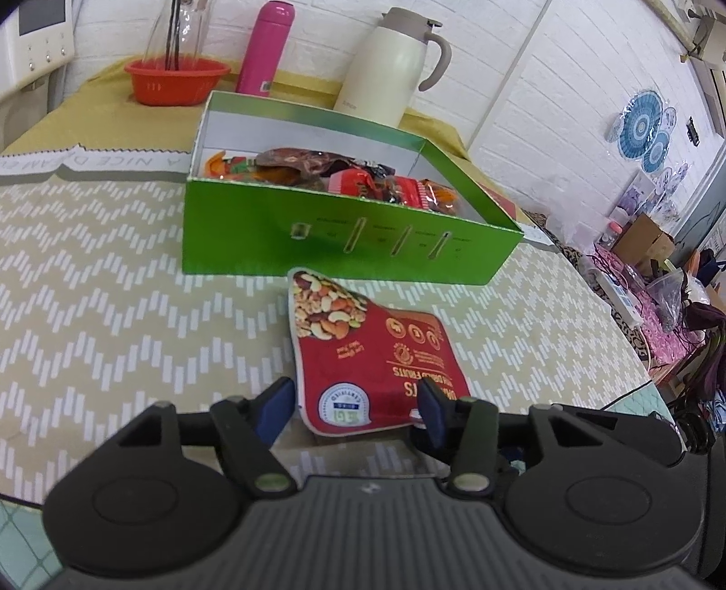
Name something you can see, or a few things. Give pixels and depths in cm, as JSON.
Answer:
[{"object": "green box", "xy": [345, 236], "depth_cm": 22.1}]

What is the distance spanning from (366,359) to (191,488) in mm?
132

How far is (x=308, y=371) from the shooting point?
161 mm

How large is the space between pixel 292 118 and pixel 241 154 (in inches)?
2.77

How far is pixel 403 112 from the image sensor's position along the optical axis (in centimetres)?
57.8

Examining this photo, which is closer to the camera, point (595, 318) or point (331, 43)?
point (595, 318)

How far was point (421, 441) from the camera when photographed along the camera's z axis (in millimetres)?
169

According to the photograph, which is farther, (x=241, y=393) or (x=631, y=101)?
(x=631, y=101)

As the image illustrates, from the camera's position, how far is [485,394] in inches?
8.98

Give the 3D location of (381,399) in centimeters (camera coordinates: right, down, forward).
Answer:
(0.4, 5.0, 16.8)

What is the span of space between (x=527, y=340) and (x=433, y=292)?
4.11 inches

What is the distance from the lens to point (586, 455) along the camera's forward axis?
60 mm

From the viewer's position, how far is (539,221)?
3.042ft

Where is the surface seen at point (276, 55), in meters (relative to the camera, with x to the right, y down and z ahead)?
(-0.167, -0.421, 0.446)

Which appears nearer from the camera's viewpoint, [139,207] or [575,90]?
[139,207]

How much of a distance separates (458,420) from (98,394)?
165 millimetres

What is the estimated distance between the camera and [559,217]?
34.20 inches

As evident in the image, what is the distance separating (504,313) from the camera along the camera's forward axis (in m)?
0.314
